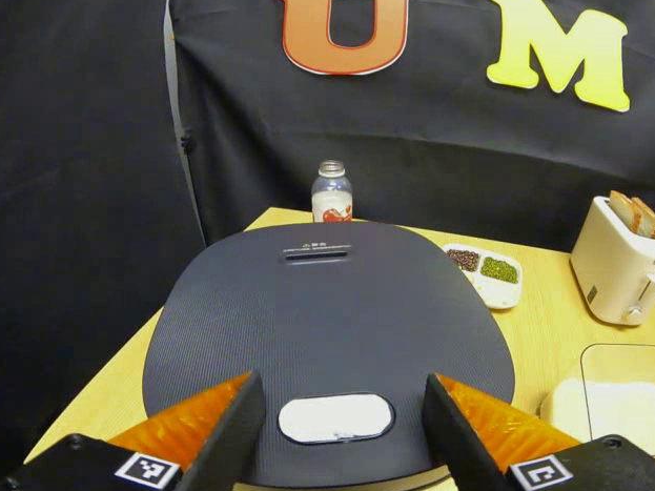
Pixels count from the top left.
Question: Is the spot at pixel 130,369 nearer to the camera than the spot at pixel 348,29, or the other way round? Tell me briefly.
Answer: Closer: the spot at pixel 130,369

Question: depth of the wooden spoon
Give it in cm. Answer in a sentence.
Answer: I can't spot any wooden spoon.

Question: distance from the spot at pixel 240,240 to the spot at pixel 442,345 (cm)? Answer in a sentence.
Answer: I'd say 18.0 cm.

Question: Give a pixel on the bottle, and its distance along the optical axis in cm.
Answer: 330,191, 48.2 cm

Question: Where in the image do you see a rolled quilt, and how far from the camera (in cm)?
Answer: This photo doesn't show any rolled quilt.

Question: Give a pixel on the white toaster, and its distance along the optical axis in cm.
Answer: 619,261, 34.6 cm

